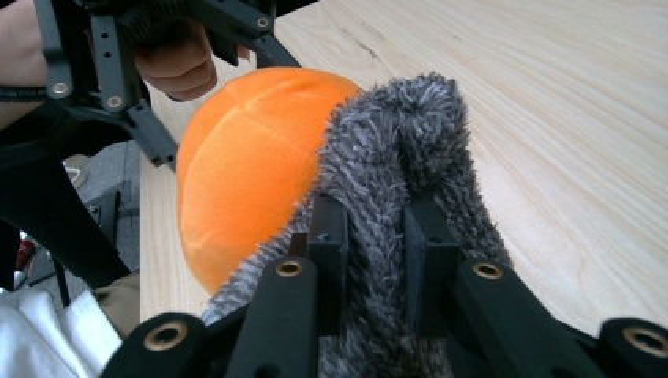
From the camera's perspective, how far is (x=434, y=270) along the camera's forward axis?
71 millimetres

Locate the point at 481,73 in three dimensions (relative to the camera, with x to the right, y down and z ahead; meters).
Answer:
(0.133, -0.104, 0.308)

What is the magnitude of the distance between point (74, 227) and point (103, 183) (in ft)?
4.134

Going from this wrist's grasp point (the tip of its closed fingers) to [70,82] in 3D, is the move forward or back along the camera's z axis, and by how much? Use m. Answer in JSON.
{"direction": "forward", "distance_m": 0.035}

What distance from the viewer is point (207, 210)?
0.133 meters

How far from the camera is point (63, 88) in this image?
147mm

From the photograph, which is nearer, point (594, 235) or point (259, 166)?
point (259, 166)

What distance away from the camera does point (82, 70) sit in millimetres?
156

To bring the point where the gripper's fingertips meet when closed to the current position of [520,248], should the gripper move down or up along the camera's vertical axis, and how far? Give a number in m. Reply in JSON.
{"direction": "down", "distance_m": 0.028}

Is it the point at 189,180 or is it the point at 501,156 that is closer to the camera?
the point at 189,180

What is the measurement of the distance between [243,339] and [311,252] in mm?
25

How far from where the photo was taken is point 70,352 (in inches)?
11.06

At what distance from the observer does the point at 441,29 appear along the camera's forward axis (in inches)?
14.62

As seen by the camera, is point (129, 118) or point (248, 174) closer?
point (248, 174)

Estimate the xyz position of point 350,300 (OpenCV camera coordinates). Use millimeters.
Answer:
(4, 26, 82)

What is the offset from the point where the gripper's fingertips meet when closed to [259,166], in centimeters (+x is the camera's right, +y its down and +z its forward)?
(-3.5, -1.4, 0.6)

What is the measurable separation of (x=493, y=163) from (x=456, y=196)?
0.548ft

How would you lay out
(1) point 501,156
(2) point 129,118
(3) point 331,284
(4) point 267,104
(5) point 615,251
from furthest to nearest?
(1) point 501,156 > (5) point 615,251 > (2) point 129,118 > (4) point 267,104 > (3) point 331,284

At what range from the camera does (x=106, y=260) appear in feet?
1.587

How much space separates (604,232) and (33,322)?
44.6 centimetres

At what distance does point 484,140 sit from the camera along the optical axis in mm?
255

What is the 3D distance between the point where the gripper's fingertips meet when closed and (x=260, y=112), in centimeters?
4.6

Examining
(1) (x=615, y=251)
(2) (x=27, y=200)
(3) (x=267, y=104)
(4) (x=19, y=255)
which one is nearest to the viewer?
(3) (x=267, y=104)

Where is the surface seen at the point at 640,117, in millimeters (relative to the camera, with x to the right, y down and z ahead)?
(213, -50, 237)

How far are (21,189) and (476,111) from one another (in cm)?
46.6

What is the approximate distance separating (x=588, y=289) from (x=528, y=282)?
27mm

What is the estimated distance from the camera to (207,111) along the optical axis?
130 millimetres
